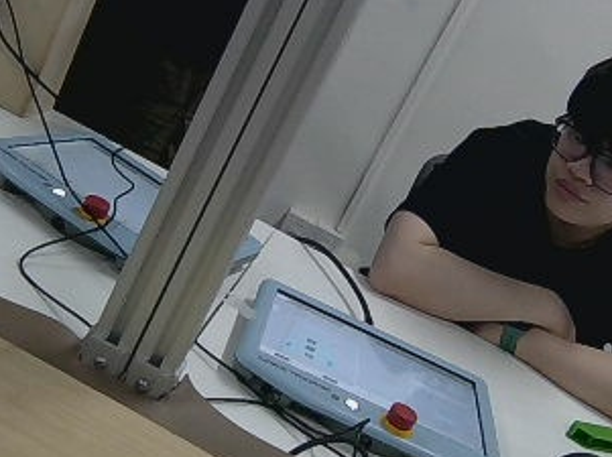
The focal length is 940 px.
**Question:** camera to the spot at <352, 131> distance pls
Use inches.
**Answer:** about 98.6 in

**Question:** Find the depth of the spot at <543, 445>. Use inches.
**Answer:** about 44.1 in

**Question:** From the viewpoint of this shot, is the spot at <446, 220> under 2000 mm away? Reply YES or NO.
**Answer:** YES

